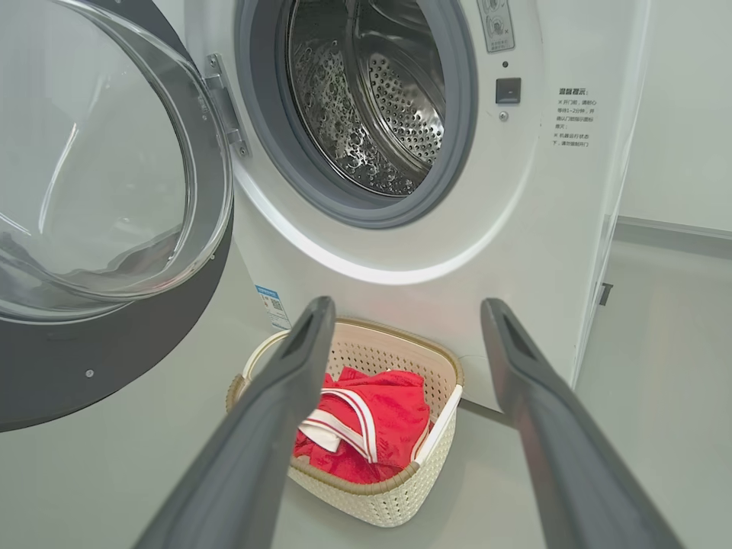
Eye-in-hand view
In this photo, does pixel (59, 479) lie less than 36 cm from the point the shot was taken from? no
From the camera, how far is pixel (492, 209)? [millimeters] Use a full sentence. The distance from the camera to pixel (492, 209) is 398 mm.
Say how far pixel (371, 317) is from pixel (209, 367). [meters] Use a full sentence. The Euclidean distance from pixel (371, 317) to pixel (209, 367) measures 0.422 m.
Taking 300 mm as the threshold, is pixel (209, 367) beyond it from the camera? yes
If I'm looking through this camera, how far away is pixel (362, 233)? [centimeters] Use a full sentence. The range from the camera to pixel (362, 233) is 52.3 cm.
